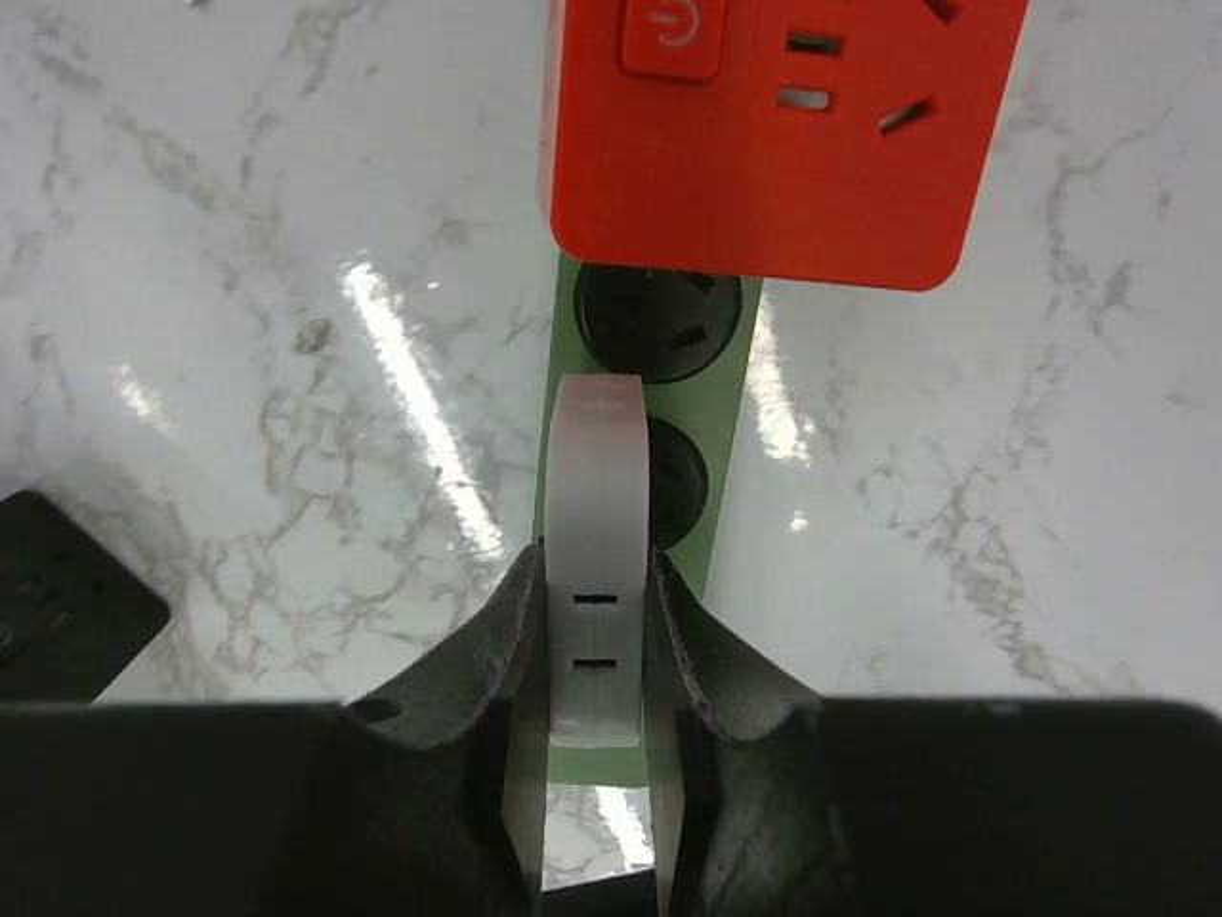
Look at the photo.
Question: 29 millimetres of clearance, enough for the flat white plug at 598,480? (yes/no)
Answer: yes

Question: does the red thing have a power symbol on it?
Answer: yes, there's a power symbol on its button.

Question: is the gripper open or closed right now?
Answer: closed around a white object

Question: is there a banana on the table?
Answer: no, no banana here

